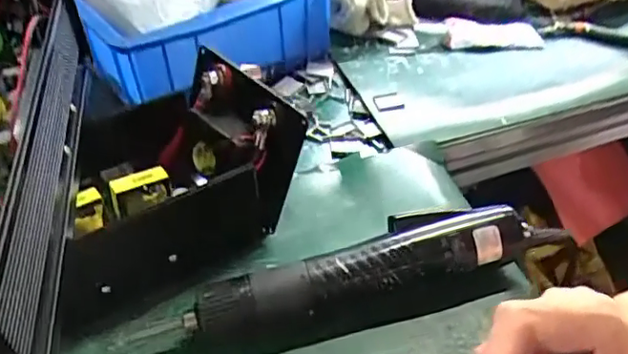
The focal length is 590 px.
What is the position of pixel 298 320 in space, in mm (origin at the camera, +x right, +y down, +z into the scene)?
(-8, 79, 323)

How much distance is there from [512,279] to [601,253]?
32.69 inches

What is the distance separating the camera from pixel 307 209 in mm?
413

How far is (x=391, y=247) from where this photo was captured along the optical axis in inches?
13.21

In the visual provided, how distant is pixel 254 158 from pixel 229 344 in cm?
10.9

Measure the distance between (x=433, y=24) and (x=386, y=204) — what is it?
0.224m

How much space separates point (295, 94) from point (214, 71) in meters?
0.146

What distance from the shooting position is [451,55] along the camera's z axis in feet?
1.762

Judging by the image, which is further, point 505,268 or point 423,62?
point 423,62

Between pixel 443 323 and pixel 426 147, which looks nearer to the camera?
pixel 443 323

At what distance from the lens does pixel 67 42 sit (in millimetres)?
364

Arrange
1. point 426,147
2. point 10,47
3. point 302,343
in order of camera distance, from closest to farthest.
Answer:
point 302,343
point 10,47
point 426,147

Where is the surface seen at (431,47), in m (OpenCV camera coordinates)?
(0.111, -0.121, 0.545)

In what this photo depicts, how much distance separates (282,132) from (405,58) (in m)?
0.227

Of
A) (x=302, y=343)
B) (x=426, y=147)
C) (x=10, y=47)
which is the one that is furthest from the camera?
(x=426, y=147)

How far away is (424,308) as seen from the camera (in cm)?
33.9

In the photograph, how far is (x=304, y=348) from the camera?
1.071 feet

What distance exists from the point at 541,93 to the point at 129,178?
0.368 m

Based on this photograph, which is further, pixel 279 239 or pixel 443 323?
pixel 279 239

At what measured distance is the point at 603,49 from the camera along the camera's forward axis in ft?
1.749

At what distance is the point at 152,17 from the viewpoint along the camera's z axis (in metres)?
0.497

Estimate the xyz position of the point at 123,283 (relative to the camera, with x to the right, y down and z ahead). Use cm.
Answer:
(-10.7, 6.1, 34.1)

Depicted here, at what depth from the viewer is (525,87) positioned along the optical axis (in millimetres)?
528
